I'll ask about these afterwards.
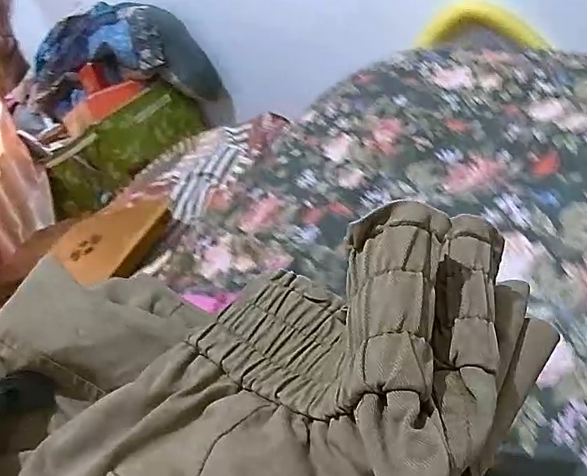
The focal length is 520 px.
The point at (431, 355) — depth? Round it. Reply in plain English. I'd estimate 0.1m.
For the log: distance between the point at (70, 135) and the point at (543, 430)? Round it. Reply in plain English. My estimate is 1.8m.
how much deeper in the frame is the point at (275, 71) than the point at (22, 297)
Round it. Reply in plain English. 1.5m farther.
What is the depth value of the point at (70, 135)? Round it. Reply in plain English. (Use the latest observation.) Looks like 1.7m.
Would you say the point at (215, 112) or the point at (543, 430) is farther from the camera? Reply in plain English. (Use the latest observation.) That would be the point at (215, 112).
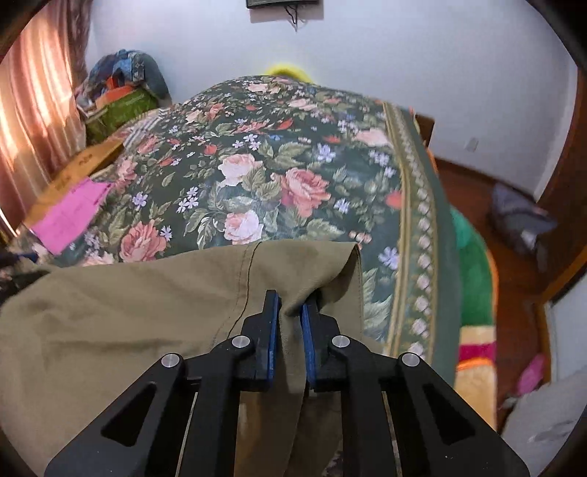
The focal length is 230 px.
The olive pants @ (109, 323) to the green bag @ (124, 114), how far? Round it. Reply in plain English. That's roughly 1.6m.
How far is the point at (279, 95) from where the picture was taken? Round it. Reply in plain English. Looks like 0.4m.
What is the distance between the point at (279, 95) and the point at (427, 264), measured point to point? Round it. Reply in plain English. Estimated: 0.5m.
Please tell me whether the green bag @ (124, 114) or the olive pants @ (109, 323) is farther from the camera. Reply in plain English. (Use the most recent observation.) It's the green bag.
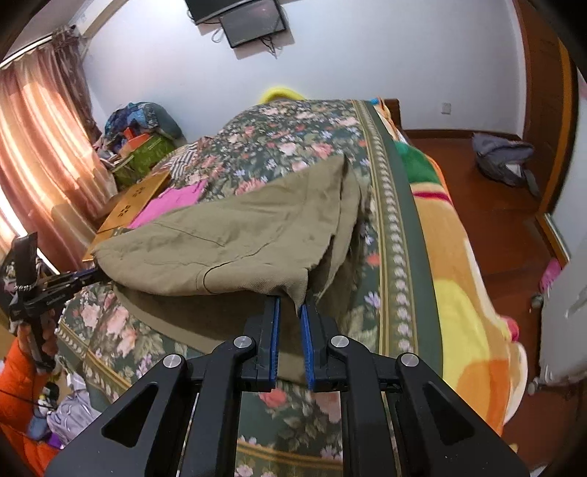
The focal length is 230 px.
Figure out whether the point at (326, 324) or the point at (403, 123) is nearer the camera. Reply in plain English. That would be the point at (326, 324).
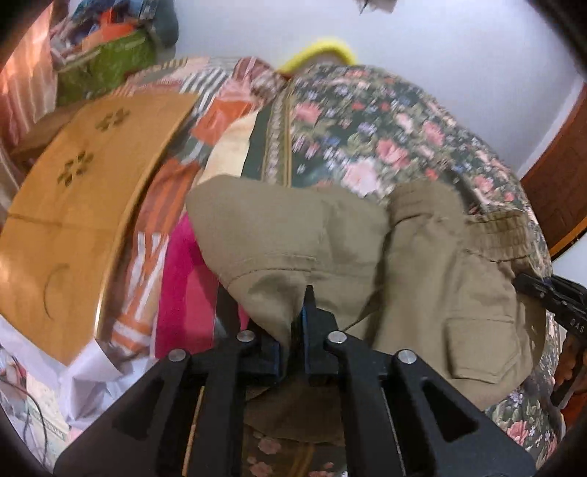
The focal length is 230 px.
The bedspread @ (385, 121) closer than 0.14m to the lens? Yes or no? No.
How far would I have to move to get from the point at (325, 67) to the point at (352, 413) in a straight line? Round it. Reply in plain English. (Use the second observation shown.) It comes to 1.4m.
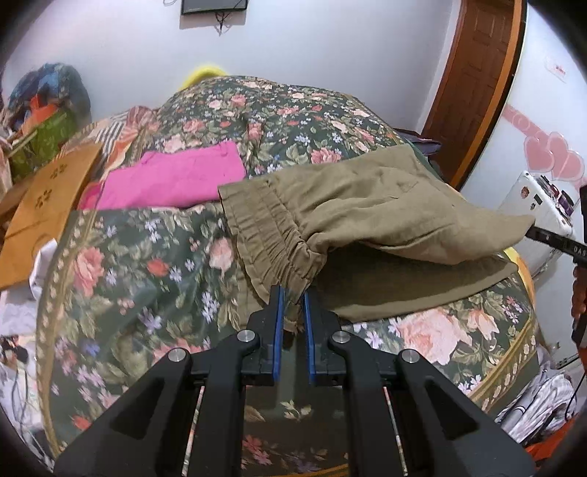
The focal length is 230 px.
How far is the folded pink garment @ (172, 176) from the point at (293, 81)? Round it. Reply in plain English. Somewhere around 1.5m.
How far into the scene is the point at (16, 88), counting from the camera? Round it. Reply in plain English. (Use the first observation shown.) The camera is 1.9m from the point at (16, 88).
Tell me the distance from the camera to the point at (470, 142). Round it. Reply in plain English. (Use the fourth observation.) Its depth is about 0.4m.
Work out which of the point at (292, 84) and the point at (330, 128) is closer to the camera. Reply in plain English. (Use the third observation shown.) Closer: the point at (330, 128)
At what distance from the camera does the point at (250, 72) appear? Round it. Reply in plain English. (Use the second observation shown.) Somewhere near 1.1m.
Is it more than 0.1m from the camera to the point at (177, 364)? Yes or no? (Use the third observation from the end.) No.
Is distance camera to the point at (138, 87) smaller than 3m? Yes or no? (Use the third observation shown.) Yes.
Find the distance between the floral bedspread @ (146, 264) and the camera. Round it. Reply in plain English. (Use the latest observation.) Around 0.2m.
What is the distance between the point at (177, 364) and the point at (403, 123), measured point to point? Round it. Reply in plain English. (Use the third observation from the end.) It comes to 1.9m.
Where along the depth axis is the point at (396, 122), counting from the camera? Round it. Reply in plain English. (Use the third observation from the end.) That's 0.8m.
